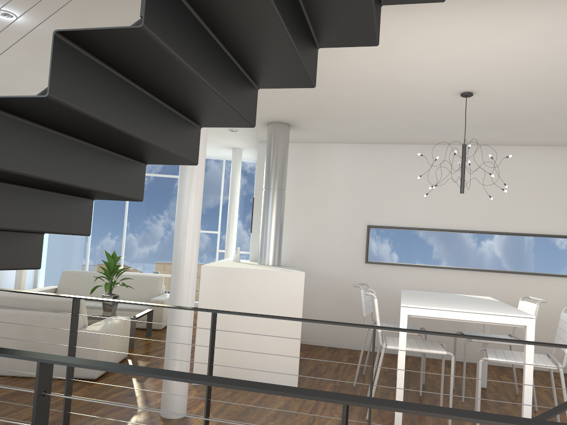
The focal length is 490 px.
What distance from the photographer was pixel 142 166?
2133 mm

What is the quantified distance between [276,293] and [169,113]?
197cm

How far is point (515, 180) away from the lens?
194 inches

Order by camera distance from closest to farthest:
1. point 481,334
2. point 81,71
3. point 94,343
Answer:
point 81,71 < point 94,343 < point 481,334

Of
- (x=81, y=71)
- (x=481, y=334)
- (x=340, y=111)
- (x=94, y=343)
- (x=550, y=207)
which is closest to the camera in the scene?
(x=81, y=71)

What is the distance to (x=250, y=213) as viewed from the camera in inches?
315

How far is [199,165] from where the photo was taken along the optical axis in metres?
2.86

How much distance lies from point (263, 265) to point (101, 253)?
14.6 ft

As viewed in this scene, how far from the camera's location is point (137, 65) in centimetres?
142

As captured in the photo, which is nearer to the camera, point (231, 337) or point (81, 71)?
point (81, 71)

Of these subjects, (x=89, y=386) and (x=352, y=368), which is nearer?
(x=89, y=386)

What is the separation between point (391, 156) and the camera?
5.22m

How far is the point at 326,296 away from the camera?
5.28 meters

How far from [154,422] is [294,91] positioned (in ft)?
8.10

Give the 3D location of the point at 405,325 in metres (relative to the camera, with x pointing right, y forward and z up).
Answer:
(0.69, 2.77, -0.56)

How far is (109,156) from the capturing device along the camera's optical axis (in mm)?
1895

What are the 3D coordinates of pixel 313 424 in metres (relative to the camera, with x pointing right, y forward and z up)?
(0.17, 2.84, -1.15)

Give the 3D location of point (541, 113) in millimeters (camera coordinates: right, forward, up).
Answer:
(2024, 3846, 879)

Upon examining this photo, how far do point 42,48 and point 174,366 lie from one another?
266 centimetres

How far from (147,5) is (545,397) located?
13.0 ft

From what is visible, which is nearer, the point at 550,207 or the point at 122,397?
the point at 122,397

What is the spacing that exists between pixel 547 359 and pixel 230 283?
208 cm

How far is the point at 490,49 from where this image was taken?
9.09 feet
